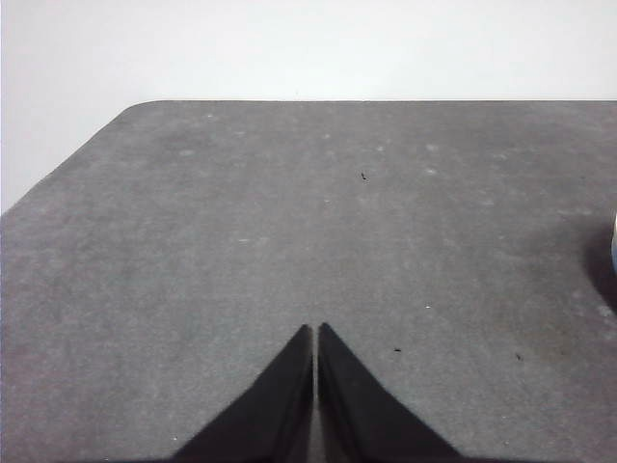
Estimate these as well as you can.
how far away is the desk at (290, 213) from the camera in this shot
16.1 in
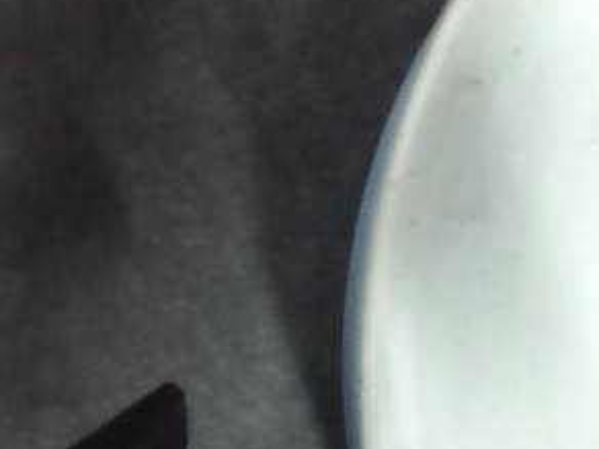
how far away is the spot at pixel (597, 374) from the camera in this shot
6.8 in
